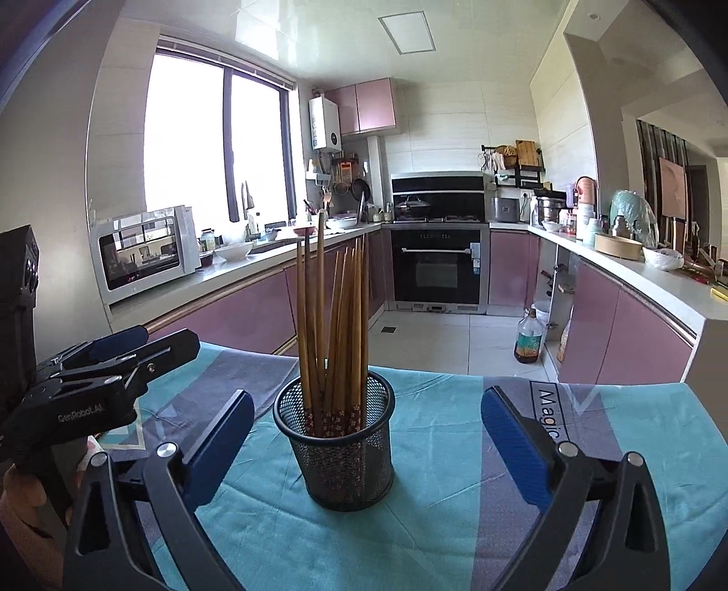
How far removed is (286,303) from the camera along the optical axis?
1.14m

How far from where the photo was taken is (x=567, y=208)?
142.7 cm

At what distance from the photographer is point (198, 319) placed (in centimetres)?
71.7

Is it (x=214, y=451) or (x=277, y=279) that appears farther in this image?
(x=277, y=279)

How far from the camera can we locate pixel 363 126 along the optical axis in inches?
87.31

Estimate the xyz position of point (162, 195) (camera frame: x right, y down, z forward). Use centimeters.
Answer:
(-105.4, -62.3, 106.7)

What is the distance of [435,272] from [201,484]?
7.669 feet

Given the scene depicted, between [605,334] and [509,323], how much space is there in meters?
1.41

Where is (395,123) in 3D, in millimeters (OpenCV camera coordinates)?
(273, -1756, 2121)

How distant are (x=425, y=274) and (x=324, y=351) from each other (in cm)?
218.6

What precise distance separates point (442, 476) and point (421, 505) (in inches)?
1.44

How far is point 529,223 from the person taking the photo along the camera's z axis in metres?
1.93

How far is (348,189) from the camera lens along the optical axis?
2.57 meters

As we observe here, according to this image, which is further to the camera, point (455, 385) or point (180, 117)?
point (180, 117)

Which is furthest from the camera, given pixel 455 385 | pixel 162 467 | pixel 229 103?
pixel 229 103

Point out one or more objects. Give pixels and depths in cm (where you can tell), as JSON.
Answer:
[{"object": "oil bottle", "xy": [528, 337], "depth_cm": 147.7}, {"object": "microwave", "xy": [141, 255], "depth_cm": 65.4}, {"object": "oven", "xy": [437, 268], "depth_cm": 225.4}, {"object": "black mesh holder", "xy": [341, 455]}]

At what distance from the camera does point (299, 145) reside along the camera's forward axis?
2.02 metres

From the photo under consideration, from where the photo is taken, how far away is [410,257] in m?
2.29
